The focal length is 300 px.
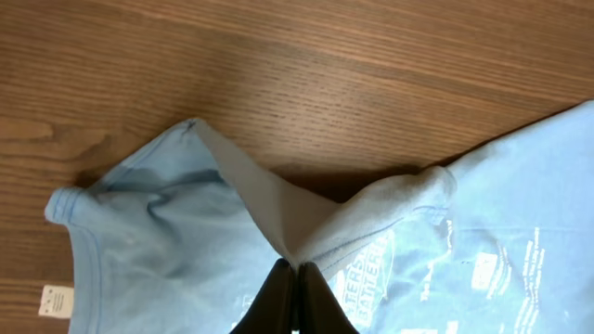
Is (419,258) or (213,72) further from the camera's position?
(419,258)

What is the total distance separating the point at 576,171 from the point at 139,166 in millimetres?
406

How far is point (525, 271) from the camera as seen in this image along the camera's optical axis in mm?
310

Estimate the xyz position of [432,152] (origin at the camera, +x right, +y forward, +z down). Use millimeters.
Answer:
(120, 268, -14)

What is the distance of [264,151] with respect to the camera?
24.4cm

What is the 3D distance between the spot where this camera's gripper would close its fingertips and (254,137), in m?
0.160

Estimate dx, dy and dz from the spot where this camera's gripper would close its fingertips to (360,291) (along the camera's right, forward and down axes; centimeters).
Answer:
(5.9, 18.6, 8.2)

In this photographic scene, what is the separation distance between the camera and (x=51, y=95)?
21.3 cm

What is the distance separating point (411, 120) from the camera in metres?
0.260

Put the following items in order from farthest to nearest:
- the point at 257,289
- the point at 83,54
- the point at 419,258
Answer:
the point at 419,258, the point at 257,289, the point at 83,54

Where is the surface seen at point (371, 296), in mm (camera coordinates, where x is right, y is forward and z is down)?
(70, 284, 121)

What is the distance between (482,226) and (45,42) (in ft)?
1.283

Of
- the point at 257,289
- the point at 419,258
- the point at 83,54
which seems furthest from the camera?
the point at 419,258

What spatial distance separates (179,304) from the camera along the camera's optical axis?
0.254 meters

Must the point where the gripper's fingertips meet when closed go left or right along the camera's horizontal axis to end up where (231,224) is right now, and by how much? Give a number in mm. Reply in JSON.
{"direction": "left", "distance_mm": 54}

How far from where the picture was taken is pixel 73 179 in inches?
8.84

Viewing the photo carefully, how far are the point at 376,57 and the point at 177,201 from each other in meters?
0.197

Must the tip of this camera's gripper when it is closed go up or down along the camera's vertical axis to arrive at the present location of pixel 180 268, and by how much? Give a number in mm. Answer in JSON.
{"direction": "down", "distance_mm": 50}

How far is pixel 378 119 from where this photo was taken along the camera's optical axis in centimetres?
25.5

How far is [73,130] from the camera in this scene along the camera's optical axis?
219 millimetres

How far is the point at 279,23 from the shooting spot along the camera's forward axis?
0.229 metres

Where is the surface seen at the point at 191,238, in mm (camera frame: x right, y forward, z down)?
(-87, 245, 58)

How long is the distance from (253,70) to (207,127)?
5.7cm

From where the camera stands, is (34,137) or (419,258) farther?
(419,258)

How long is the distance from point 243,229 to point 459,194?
0.200 m

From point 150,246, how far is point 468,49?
312mm

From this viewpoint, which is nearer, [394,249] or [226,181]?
[226,181]
